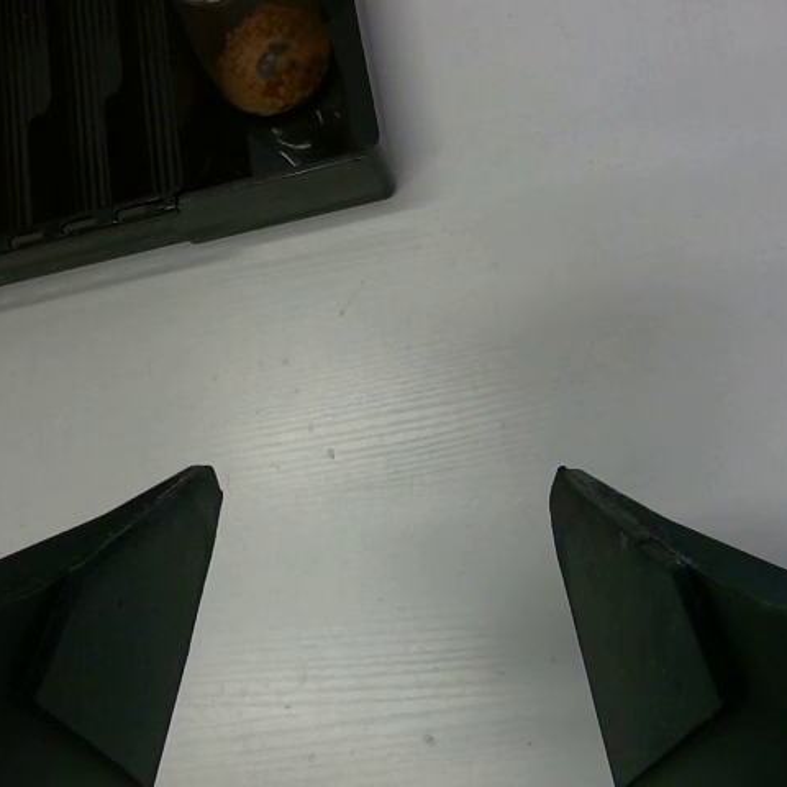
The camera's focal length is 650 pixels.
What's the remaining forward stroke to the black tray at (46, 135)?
Around 239 mm
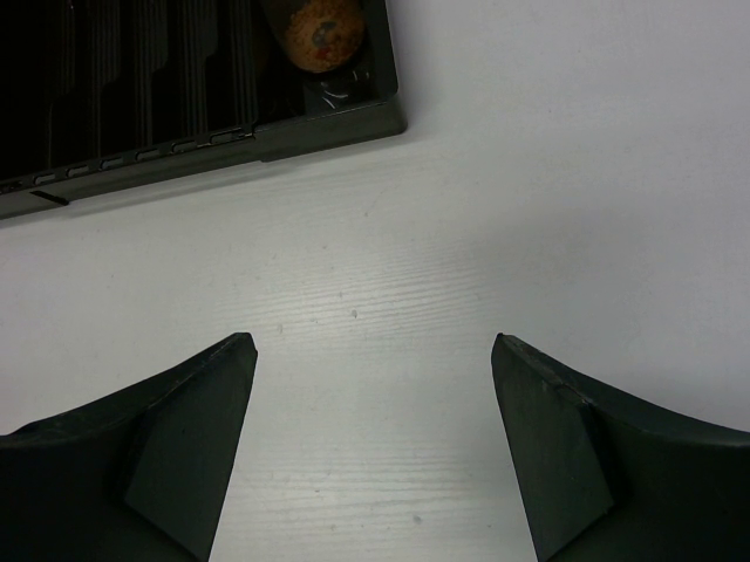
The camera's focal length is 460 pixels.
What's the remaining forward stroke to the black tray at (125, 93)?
Around 260 mm
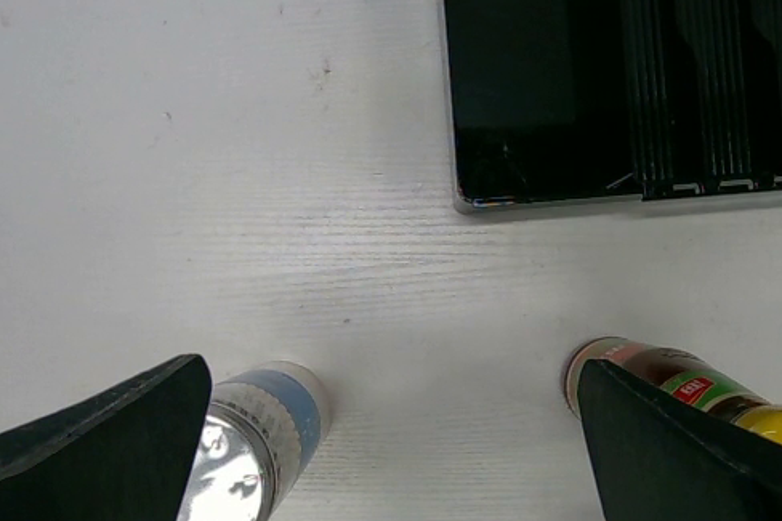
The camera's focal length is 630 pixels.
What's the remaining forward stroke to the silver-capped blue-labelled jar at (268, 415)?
Around 38 mm
